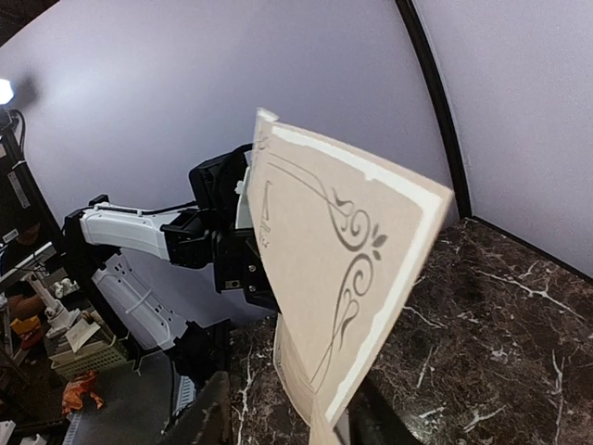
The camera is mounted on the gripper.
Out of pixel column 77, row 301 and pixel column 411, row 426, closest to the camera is pixel column 411, row 426.
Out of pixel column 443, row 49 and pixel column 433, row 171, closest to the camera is pixel column 443, row 49.
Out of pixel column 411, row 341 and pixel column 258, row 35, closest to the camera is pixel column 411, row 341.
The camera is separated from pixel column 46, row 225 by 63.3 cm.
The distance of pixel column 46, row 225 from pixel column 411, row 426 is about 86.8 cm.
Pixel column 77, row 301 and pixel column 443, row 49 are 149.7 cm apart.
